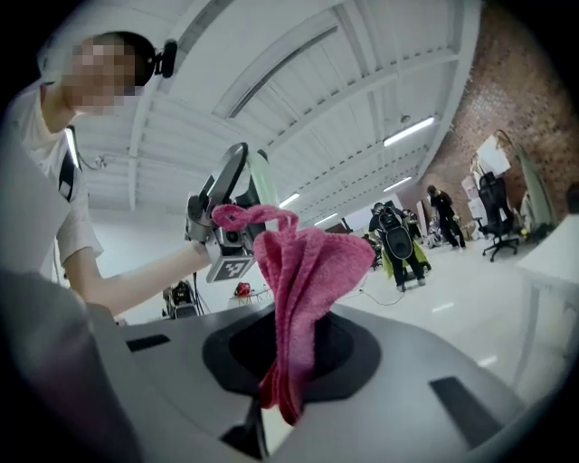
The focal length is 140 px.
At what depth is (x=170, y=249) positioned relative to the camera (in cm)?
224.1

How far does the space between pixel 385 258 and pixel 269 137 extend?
9.657 feet

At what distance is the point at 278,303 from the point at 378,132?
3543mm

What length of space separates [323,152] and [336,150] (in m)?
0.321

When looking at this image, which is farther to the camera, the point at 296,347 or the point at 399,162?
the point at 399,162

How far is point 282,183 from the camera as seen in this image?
10.566ft

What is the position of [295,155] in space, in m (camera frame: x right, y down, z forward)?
(0.048, -1.480, 2.469)

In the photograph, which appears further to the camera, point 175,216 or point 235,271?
point 175,216

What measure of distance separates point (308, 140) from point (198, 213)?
8.526ft

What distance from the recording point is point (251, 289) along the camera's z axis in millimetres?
3077

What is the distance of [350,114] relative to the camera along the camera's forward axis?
173.9 centimetres

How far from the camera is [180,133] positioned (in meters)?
1.252

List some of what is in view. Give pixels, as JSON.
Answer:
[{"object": "cloth", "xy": [304, 280]}]

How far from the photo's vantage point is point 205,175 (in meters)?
2.149

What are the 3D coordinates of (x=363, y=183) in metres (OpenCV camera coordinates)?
(2.546, -1.748, 4.461)

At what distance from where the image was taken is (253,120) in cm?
152.8

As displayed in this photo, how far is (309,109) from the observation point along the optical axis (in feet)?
5.180

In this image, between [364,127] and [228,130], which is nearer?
[228,130]
